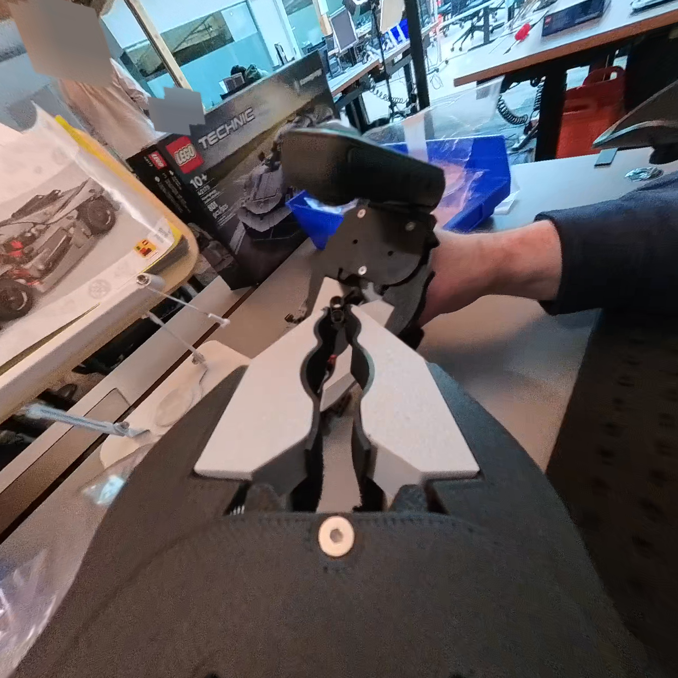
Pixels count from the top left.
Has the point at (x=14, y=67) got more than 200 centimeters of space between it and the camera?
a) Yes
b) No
a
